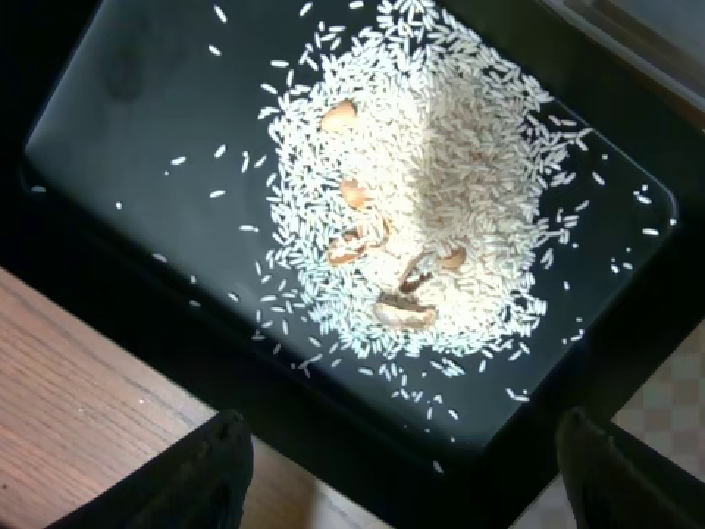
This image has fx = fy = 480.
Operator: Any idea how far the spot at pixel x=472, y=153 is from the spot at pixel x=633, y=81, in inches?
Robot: roughly 2.5 in
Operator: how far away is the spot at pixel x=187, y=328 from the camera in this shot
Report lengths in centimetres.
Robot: 21.8 cm or so.
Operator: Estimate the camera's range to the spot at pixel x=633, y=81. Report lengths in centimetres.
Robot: Maybe 15.3 cm.
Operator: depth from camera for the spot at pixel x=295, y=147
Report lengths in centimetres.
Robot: About 20.4 cm.
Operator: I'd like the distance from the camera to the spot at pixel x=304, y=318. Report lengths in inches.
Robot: Somewhere near 8.6 in.
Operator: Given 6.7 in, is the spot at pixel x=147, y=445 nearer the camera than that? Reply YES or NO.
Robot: NO.
